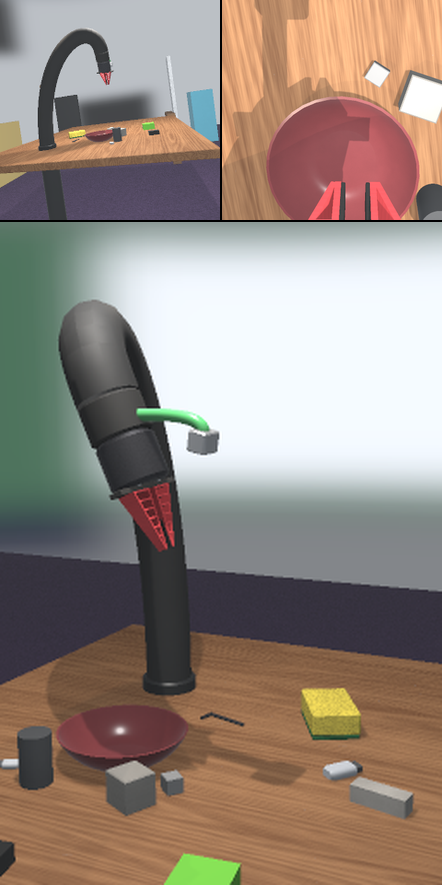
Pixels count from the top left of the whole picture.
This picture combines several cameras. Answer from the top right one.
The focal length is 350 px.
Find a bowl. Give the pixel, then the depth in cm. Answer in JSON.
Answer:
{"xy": [343, 155], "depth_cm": 42.5}

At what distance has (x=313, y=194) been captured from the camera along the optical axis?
435mm

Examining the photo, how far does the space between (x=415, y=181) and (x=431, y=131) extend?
0.063m

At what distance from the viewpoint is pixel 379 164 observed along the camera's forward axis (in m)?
0.420

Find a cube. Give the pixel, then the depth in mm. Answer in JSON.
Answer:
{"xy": [377, 74], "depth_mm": 379}

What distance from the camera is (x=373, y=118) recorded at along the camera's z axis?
394mm

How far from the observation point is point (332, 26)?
396mm

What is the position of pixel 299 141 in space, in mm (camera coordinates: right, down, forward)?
(-38, 37, 421)

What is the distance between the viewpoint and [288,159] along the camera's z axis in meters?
0.421

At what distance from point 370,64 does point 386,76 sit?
0.029m

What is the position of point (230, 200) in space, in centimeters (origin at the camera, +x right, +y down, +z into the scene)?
(-13.1, 11.7, 46.9)

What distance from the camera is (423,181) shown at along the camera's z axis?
0.421 metres

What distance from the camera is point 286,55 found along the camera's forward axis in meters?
0.412

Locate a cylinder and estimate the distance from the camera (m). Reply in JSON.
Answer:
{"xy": [436, 215], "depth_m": 0.360}

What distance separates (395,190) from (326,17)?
0.214 meters

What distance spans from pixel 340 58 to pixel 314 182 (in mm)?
156

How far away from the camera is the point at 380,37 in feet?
1.278
